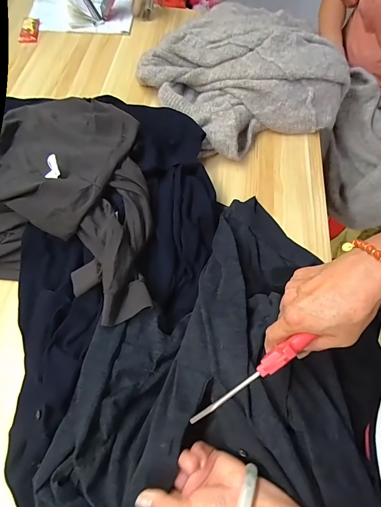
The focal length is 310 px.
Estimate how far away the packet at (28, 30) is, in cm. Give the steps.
Opposite edges: (29, 17), (28, 43)
Real span: about 7.2 cm
Span in the image = sqrt((29 - 28)^2 + (43 - 17)^2) = 26 px
Depth = focal length * real span / span in the image = 310 * 7.2 / 26 = 85.8 cm
